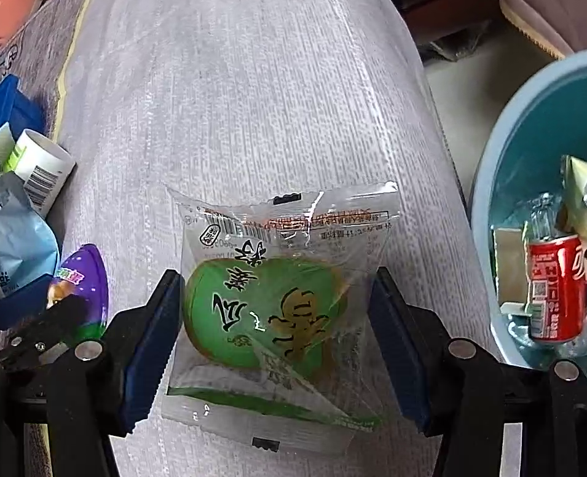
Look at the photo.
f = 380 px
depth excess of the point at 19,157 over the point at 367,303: 96mm
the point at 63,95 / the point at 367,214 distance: 312mm
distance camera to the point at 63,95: 284mm
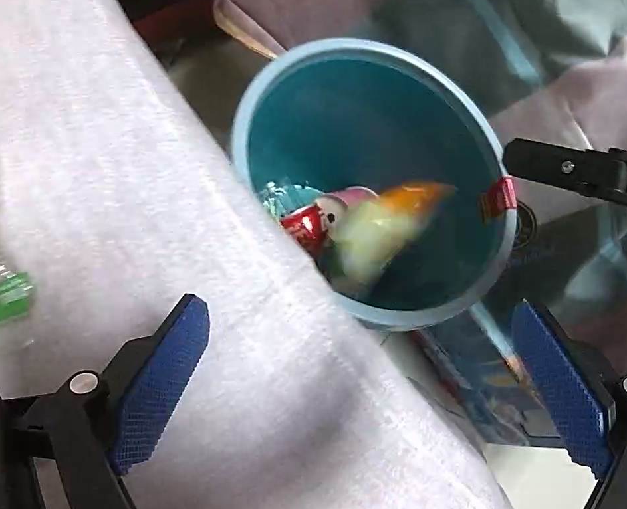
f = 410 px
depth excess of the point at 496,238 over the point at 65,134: 153mm
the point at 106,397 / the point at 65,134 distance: 133mm
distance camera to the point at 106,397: 74mm
